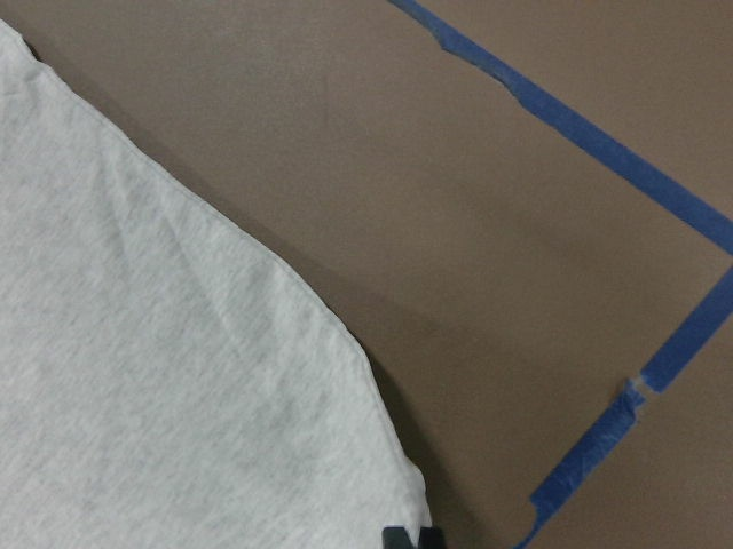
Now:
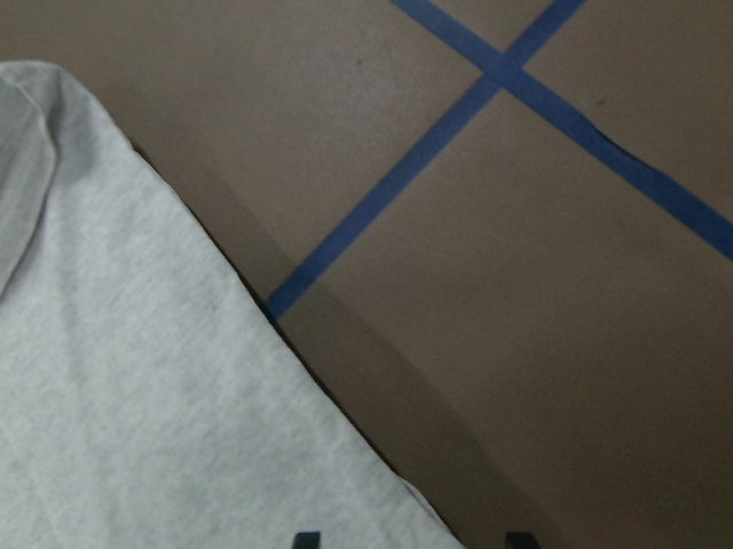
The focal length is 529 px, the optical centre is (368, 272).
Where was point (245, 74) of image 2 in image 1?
out of view
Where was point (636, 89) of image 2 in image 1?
out of view
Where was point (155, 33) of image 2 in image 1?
out of view
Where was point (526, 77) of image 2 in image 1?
out of view
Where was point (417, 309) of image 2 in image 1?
out of view
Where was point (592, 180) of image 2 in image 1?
out of view
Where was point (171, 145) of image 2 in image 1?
out of view
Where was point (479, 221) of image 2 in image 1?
out of view
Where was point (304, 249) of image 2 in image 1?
out of view
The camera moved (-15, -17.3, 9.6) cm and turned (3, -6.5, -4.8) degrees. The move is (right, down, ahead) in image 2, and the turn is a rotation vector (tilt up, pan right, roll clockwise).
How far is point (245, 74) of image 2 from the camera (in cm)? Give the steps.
Match in image 1: out of view, so can't triangulate
Depth ≈ 24.9 cm
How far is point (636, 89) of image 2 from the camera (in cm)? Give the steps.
Match in image 1: out of view, so can't triangulate
Depth ≈ 19.3 cm
